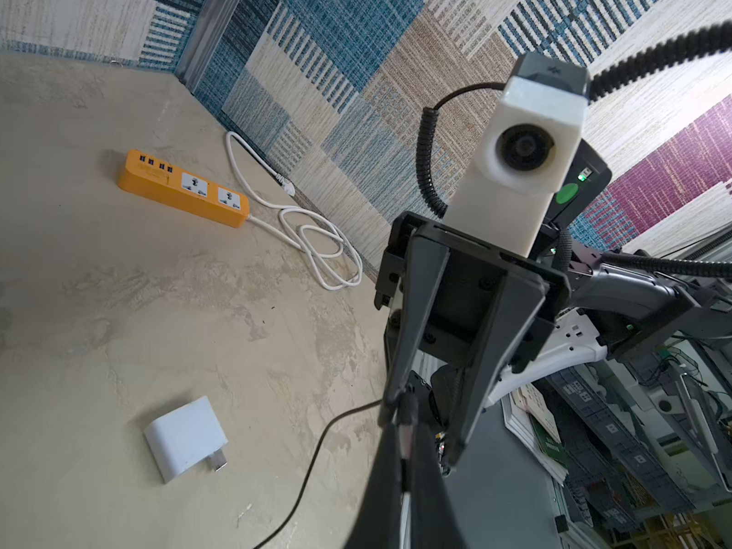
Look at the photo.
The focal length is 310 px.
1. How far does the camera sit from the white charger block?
Estimated at 11.2 inches.
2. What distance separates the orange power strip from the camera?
Around 16.3 inches.
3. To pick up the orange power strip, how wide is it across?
Around 2.1 inches across.
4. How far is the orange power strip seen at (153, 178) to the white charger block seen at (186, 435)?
12.6 inches or so.
